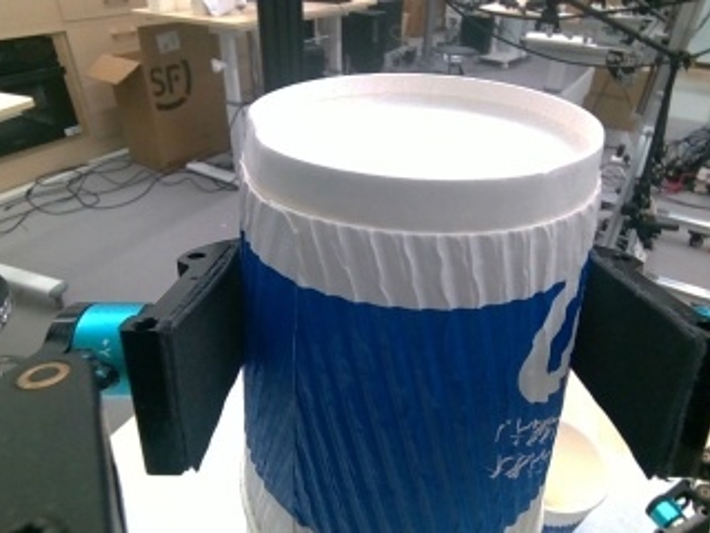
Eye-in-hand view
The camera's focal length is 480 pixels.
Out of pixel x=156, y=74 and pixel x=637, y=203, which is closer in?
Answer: pixel x=637, y=203
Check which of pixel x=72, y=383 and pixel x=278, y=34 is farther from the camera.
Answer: pixel x=278, y=34
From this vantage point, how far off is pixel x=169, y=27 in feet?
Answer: 6.6 feet
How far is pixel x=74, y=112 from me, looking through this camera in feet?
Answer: 7.4 feet
